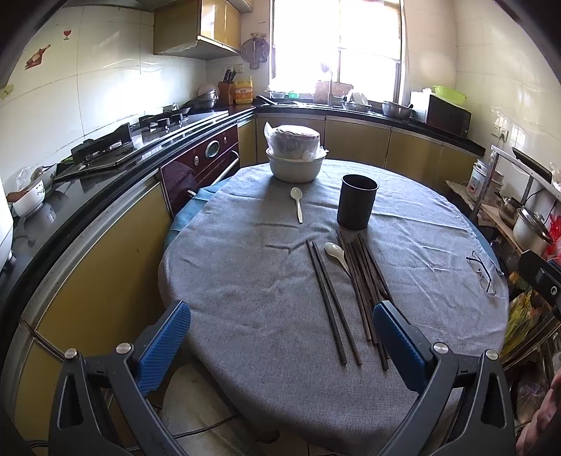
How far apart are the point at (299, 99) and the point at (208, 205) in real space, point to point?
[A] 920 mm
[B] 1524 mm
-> [B] 1524 mm
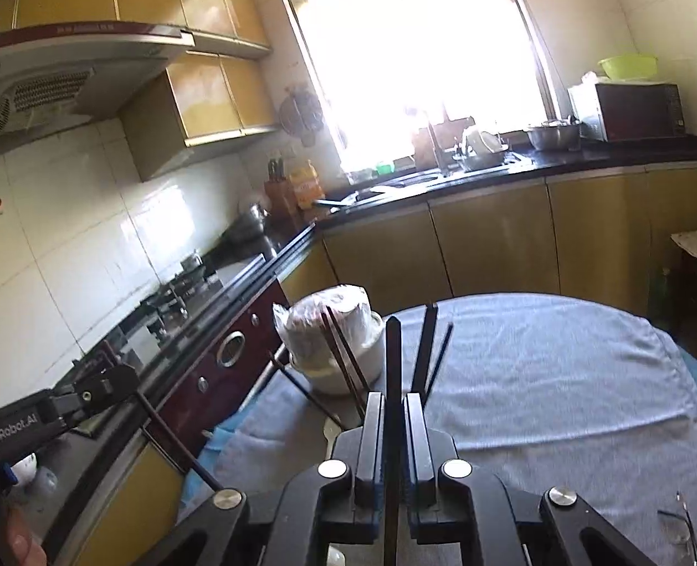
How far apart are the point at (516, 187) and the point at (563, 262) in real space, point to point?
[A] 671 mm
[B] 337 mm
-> [B] 337 mm
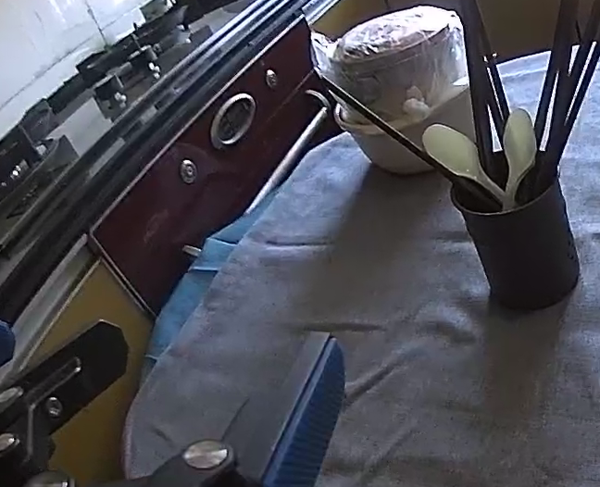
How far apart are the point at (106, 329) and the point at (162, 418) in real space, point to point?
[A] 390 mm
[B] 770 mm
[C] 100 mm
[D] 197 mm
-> [A] 390 mm
